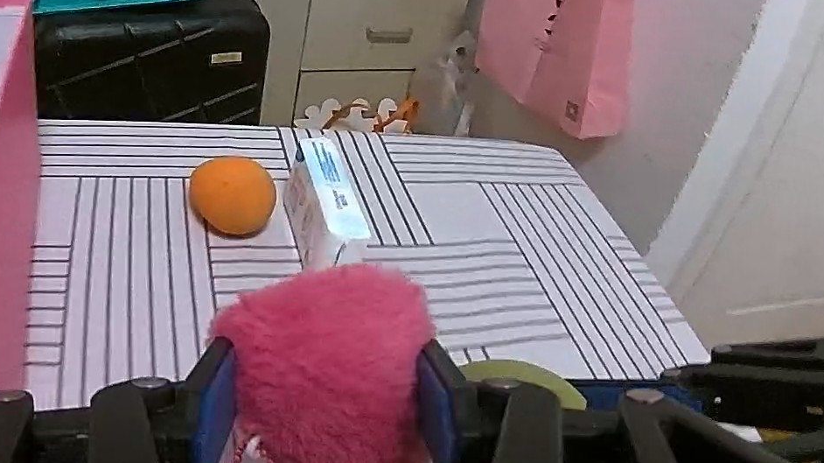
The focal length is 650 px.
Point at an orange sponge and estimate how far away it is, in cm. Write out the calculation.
Pixel: (232, 192)
Edges: (190, 196), (275, 196)
Size in pixels = 275 - 190 = 85 px
True size ~ 4.5 cm
Depth = focal length * true size / size in pixels = 650 * 4.5 / 85 = 34.4 cm
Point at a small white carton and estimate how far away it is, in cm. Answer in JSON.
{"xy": [319, 196], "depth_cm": 31.3}
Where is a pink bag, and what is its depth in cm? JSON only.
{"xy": [557, 10], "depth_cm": 92.3}
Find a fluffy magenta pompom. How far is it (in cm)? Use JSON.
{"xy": [329, 347], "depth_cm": 14.0}
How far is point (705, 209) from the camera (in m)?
0.818
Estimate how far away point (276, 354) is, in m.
0.142
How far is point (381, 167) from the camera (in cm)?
42.2
